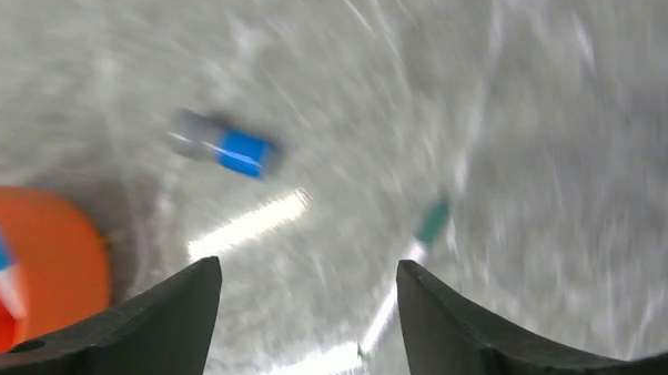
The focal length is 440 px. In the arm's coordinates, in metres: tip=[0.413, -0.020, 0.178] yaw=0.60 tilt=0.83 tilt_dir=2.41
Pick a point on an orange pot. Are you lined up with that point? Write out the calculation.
Orange pot: at (54, 245)
Where the gripper would land, going straight down: (374, 226)
Offset right in the image: about -0.204 m
Offset up in the image: about -0.012 m
Image right, in the arm's axes = (cos(yaw), sin(yaw)) = (cos(0.60), sin(0.60)) = (0.825, 0.565)
Image up, in the arm's axes = (-sin(yaw), cos(yaw)) = (-0.565, 0.825)
Move = offset right * image right + offset up * image up = -0.204 * (0.825, 0.565) + (-0.012) * (-0.565, 0.825) = (-0.162, -0.125) m
New position = tip + move = (0.413, -0.020) + (-0.162, -0.125) = (0.251, -0.145) m
Length of the move = sqrt((-0.162)^2 + (-0.125)^2) = 0.205 m
Lined up (within 0.02 m)? 0.205 >= 0.02, so no
